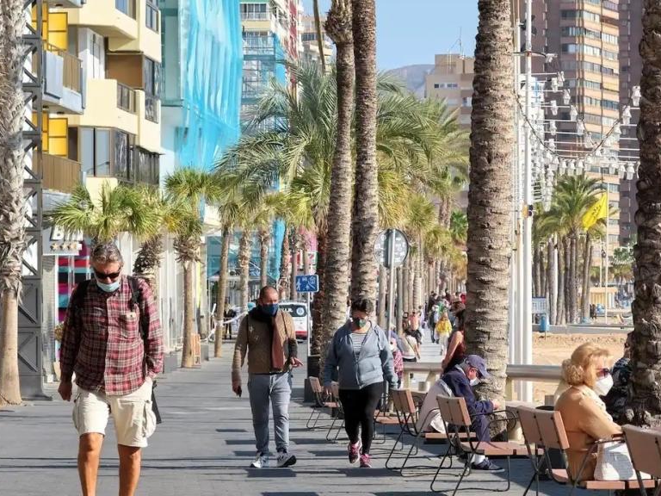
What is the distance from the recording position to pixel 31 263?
35186mm

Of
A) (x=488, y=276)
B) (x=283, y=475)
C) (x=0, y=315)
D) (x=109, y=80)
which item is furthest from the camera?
(x=109, y=80)

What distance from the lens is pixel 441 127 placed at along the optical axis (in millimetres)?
69854

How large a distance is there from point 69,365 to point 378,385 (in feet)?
19.1

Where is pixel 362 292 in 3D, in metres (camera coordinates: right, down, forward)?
(0.52, 0.71, 26.78)

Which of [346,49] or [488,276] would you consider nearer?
[488,276]

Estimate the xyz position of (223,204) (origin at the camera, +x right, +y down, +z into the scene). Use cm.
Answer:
(-373, -151, 5786)

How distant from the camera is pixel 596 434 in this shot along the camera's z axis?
34.9 ft

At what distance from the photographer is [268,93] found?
4473 cm

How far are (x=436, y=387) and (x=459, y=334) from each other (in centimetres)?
115

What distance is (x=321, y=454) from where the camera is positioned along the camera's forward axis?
1764 centimetres

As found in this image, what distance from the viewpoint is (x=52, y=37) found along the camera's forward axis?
47537 millimetres

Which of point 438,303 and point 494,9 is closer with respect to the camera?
point 494,9

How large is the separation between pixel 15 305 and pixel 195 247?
24.9 meters

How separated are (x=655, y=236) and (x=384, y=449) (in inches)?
286

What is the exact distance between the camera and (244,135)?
4807 cm

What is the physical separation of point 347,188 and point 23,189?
5461 millimetres

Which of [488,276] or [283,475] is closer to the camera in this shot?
[283,475]

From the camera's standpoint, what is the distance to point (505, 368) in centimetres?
1794

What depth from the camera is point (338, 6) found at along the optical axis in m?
29.5

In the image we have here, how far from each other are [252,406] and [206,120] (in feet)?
195

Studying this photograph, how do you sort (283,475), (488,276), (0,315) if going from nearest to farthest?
(283,475)
(488,276)
(0,315)

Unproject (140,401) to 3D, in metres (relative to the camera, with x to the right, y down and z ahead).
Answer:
(-1.17, 0.95, 10.28)
